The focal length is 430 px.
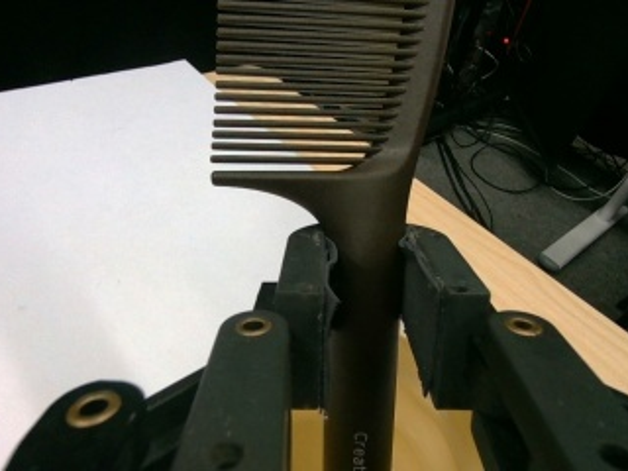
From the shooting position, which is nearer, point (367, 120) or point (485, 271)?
point (367, 120)

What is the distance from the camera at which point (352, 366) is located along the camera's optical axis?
93 mm

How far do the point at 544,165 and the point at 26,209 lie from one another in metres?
1.625

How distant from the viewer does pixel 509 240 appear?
1296 millimetres

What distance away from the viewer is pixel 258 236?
0.307 meters

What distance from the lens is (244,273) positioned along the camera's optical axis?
11.09 inches

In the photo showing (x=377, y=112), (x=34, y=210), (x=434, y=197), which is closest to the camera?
(x=377, y=112)

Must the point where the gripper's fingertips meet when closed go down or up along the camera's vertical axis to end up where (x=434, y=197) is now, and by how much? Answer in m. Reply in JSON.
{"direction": "up", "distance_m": 0.042}

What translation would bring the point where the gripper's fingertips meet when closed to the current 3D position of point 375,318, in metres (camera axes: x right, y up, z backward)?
(0.000, -0.011, 0.021)

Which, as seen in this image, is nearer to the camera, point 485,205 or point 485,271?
point 485,271

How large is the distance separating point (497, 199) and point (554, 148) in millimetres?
268

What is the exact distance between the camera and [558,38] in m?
1.352

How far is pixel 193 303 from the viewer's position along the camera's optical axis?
262 millimetres

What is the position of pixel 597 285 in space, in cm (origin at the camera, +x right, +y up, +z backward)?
(81.8, -14.4, -119.5)

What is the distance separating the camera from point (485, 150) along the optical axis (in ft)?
5.356

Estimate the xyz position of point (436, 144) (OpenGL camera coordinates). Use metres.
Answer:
(0.475, 0.353, -1.633)

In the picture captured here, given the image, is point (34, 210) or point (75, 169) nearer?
point (34, 210)

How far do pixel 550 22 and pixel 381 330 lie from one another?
1661 millimetres

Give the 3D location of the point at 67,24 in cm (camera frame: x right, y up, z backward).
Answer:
(-25.7, 22.1, -45.2)

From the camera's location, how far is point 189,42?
1.714 feet

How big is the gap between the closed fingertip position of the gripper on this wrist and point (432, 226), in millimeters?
266

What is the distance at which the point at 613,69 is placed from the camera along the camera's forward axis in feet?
3.853

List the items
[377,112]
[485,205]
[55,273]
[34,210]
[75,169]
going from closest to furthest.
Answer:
[377,112] < [55,273] < [34,210] < [75,169] < [485,205]

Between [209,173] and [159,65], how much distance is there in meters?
0.196

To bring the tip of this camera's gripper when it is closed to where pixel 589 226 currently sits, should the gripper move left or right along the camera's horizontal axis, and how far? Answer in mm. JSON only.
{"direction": "right", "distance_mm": 872}

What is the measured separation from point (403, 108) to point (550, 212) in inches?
60.55

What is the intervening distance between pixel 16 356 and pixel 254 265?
13.7 centimetres
